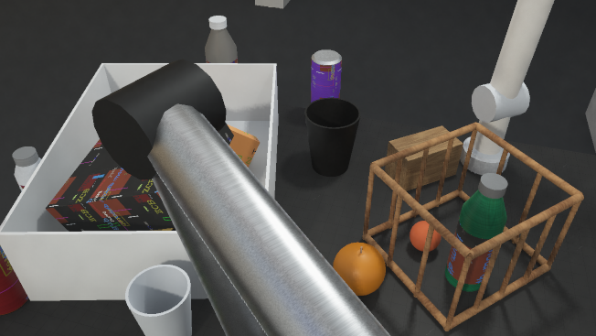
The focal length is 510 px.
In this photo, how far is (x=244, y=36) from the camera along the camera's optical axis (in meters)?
2.632

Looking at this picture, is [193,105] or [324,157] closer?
[193,105]

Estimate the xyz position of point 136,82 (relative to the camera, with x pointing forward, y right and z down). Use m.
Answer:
(0.318, -0.099, -0.053)

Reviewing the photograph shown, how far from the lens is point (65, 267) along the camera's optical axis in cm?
61.7

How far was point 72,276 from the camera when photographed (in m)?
0.628

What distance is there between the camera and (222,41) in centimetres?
89.7

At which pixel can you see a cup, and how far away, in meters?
(160, 298), 0.607 meters

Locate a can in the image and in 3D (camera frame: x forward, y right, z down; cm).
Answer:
[325,74], at (87.6, 4.8, -16.0)

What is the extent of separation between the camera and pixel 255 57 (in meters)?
2.453

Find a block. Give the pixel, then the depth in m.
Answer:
(415, 159), 0.774 m

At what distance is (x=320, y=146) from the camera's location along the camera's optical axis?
0.796 meters

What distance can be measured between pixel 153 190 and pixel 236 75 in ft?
1.224

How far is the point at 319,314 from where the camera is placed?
21.7 cm

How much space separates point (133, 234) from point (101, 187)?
95mm

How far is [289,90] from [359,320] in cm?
204.2

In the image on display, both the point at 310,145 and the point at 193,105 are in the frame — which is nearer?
the point at 193,105

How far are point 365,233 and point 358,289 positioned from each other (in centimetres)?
11.3

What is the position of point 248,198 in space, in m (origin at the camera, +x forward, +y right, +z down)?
(0.262, -0.025, 0.015)

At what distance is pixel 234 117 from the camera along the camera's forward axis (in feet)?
3.136
